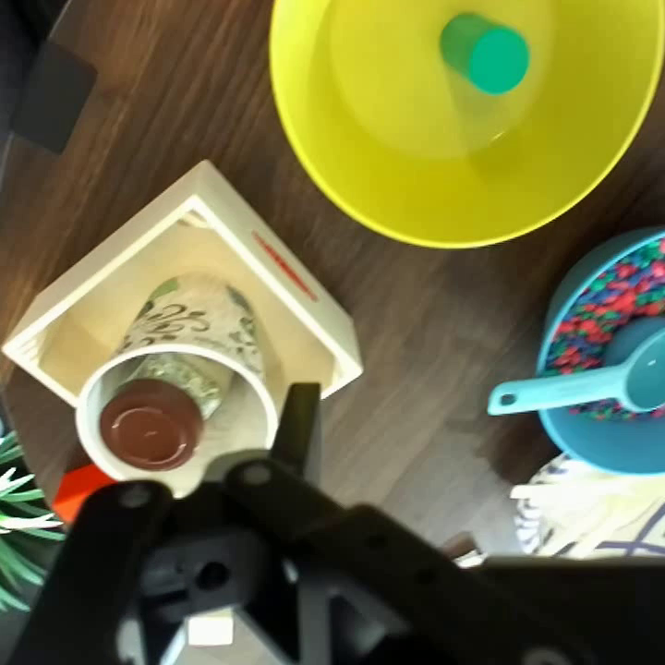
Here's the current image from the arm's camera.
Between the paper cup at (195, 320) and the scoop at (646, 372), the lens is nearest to the paper cup.
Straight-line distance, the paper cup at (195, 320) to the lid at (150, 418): 5 centimetres.
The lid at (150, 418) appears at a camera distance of 30 centimetres.
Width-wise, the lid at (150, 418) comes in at 4 centimetres.
